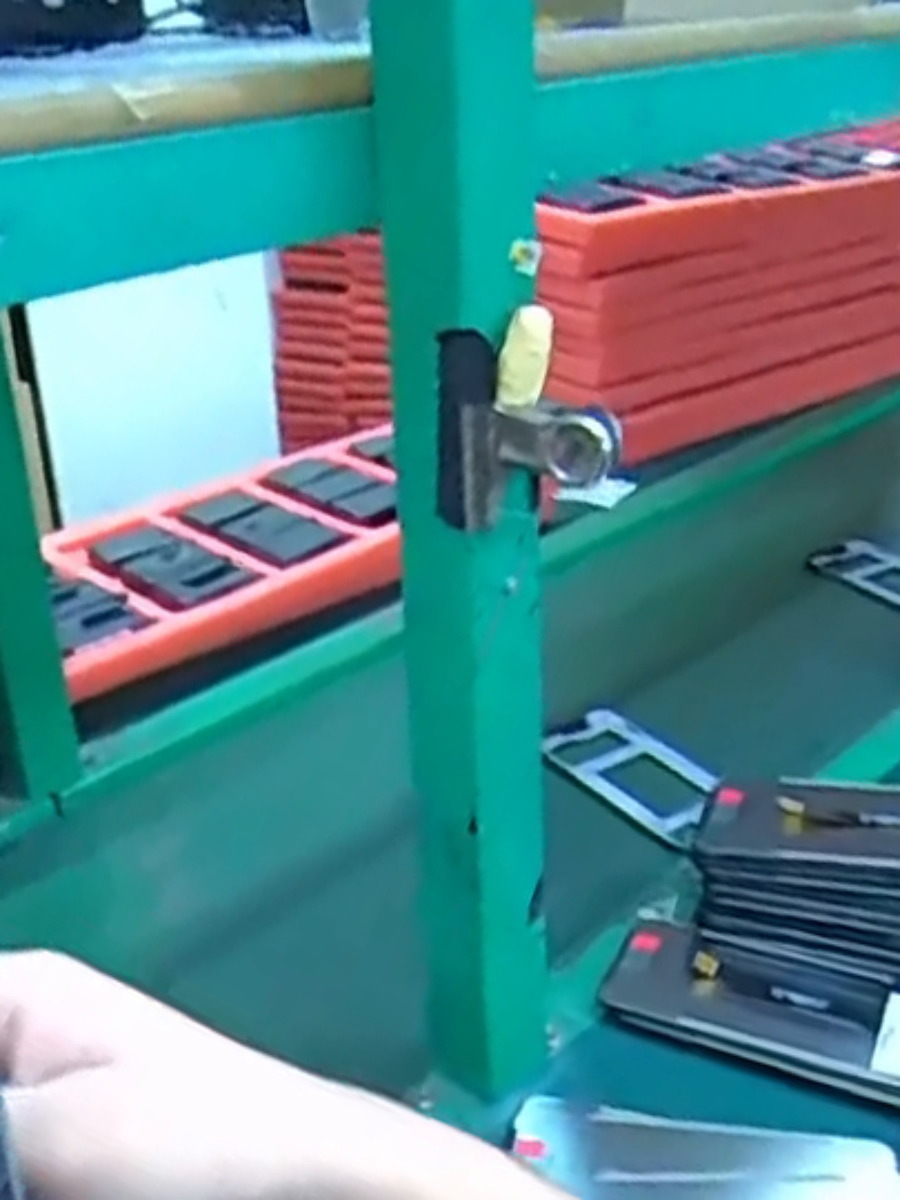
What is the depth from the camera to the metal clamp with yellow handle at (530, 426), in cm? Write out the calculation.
Edges: (474, 329), (474, 532)
Physical size across the view ≈ 7.3 cm
Size in pixels = 532 - 329 = 203 px
Focal length ≈ 1380 px
Distance from the camera = focal length · physical size / size in pixels = 1380 · 7.3 / 203 = 49.6 cm
